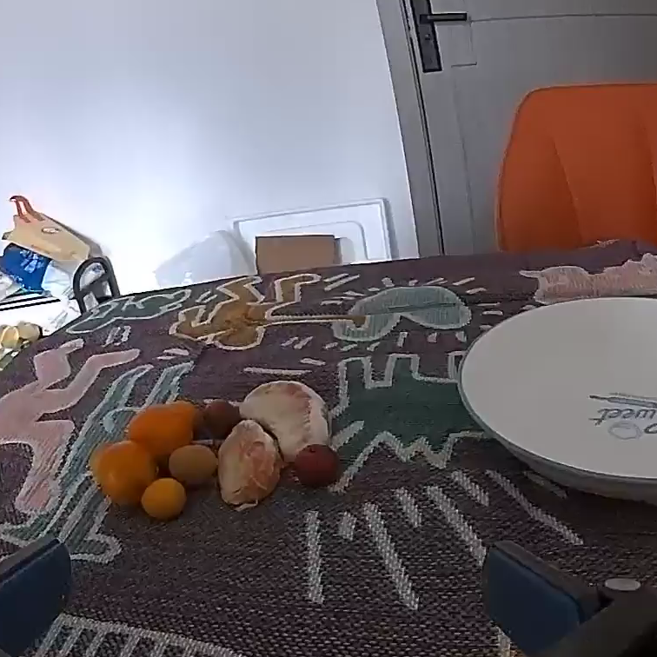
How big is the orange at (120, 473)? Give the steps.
Actual size: about 3.5 cm
Endpoints: (103, 491), (144, 450)
Size in pixels = sqrt((144 - 103)^2 + (491 - 450)^2) = 58 px
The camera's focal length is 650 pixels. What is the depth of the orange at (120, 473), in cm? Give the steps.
Depth = focal length * actual size / size in pixels = 650 * 3.5 / 58 = 39.2 cm
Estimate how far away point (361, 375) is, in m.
0.452
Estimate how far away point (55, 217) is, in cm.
209.0
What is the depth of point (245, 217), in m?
1.936
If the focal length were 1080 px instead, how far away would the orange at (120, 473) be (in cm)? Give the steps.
Depth = focal length * actual size / size in pixels = 1080 * 3.5 / 58 = 65.2 cm
